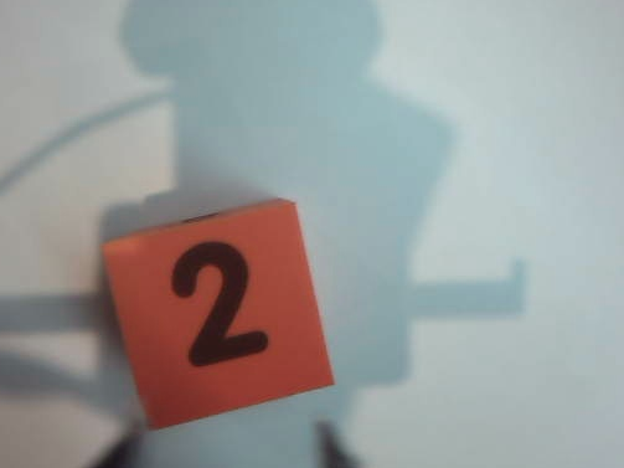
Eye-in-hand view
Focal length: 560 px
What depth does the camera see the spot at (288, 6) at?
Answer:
19.0 cm
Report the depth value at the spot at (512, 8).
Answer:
19.9 cm
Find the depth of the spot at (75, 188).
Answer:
18.5 cm
